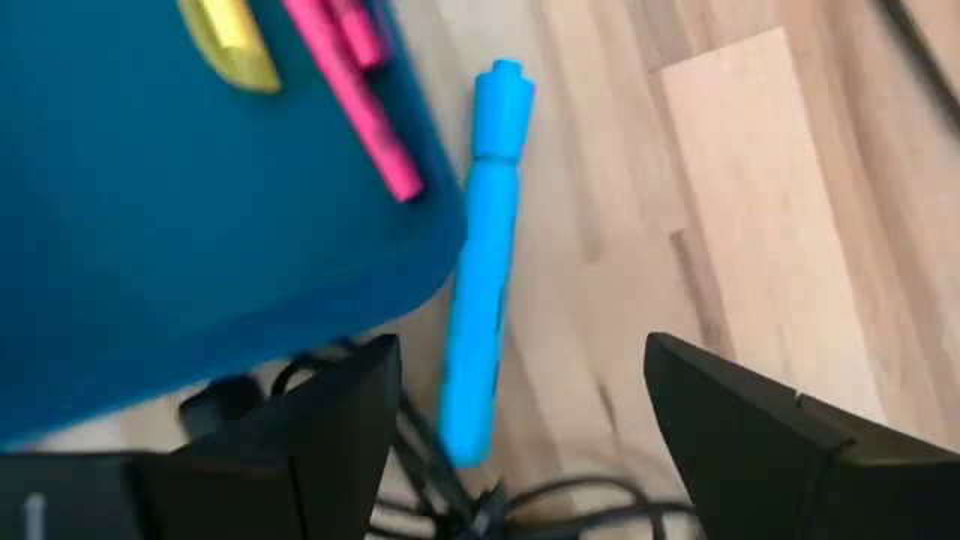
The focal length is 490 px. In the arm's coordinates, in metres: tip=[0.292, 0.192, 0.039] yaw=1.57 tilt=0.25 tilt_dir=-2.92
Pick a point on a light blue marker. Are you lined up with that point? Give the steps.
Light blue marker: at (480, 257)
Spot straight below the gripper: (523, 315)
Error right in the image ≈ -0.013 m
Error up in the image ≈ 0.020 m
Image right, in the arm's axes = (cos(yaw), sin(yaw)) = (cos(1.57), sin(1.57)) = (0.001, 1.000)
Image up, in the arm's axes = (-sin(yaw), cos(yaw)) = (-1.000, 0.001)
Move = error right × image right + error up × image up = -0.013 × (0.001, 1.000) + 0.020 × (-1.000, 0.001) = (-0.020, -0.013) m
Target = tip + move = (0.292, 0.192) + (-0.020, -0.013) = (0.272, 0.179) m
Distance to move = √((-0.020)² + (-0.013)²) = 0.024 m
Lined up (within 0.02 m)? 0.024 ≥ 0.02, so no
